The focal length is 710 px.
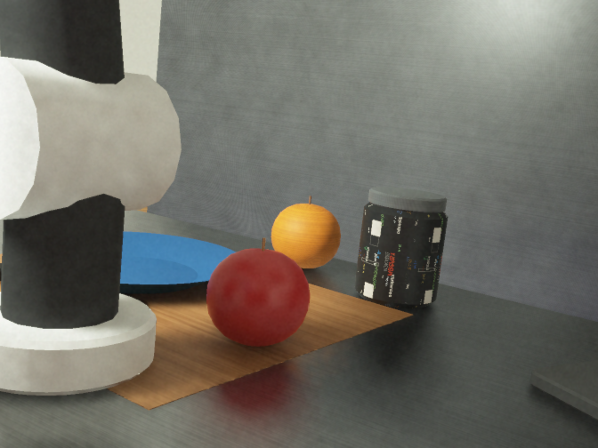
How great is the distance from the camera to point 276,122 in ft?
4.142

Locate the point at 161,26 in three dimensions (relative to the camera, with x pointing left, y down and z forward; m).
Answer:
(0.266, -0.384, 1.396)

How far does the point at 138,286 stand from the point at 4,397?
214 millimetres

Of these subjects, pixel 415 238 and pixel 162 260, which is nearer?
pixel 415 238

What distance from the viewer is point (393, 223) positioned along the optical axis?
27.57 inches

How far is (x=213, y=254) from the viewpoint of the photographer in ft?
2.619

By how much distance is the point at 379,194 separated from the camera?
712 mm

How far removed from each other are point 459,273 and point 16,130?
80.0 centimetres

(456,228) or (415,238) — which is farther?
(456,228)

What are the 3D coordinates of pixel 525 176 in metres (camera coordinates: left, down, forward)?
(-0.331, -0.070, 1.022)

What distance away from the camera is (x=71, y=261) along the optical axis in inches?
18.00

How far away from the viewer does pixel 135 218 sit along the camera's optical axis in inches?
41.35

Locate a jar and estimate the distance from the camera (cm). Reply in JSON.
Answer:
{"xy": [401, 247], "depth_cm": 70.1}

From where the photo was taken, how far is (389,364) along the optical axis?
55.6 centimetres

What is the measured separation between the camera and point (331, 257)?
32.88 inches

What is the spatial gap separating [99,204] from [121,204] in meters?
0.024
